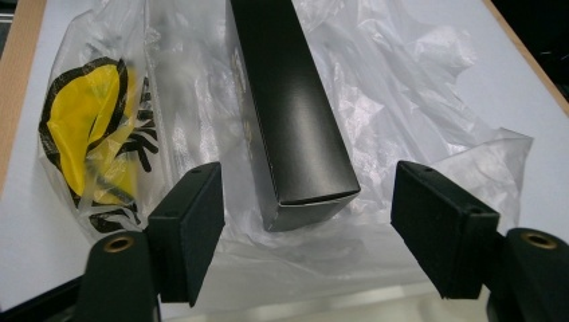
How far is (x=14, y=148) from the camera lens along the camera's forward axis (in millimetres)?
188

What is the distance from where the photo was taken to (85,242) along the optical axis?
172 mm

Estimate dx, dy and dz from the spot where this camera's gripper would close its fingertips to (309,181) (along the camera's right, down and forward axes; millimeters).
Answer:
(5, 5, 44)

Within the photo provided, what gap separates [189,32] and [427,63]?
0.202 meters

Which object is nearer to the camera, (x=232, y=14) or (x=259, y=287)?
(x=259, y=287)

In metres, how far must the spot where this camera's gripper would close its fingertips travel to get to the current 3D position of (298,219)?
0.068

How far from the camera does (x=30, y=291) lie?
156 millimetres

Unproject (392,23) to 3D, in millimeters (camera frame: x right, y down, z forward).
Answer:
(100, -126, 267)

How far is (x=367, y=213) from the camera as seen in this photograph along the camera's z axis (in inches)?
8.02

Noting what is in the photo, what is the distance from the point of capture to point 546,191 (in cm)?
26.9

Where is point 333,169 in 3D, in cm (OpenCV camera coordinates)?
(2.7, 0.5, 16.2)

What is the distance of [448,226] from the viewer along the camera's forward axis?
0.072 m

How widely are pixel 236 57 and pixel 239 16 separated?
27 millimetres

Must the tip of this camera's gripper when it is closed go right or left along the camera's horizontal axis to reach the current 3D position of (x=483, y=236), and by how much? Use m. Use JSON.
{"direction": "right", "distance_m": 0.038}

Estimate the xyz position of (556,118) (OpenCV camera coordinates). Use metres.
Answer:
(0.302, -0.047, 0.321)

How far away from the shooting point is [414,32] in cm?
26.4

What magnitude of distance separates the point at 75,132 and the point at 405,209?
0.591 feet

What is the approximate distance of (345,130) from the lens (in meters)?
0.223

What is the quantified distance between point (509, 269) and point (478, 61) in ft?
1.181

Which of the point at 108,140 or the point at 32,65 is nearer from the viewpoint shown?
the point at 108,140

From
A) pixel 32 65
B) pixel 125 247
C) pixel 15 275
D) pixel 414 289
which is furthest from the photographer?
pixel 32 65

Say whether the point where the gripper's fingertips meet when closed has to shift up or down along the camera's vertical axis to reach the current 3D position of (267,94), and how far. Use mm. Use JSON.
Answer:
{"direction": "up", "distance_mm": 46}

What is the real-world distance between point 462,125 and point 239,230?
0.175 m

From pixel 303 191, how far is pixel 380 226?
8.1 cm

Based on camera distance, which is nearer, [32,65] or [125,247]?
[125,247]

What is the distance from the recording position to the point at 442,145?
205mm

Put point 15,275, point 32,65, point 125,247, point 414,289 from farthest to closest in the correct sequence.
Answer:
point 32,65
point 414,289
point 15,275
point 125,247
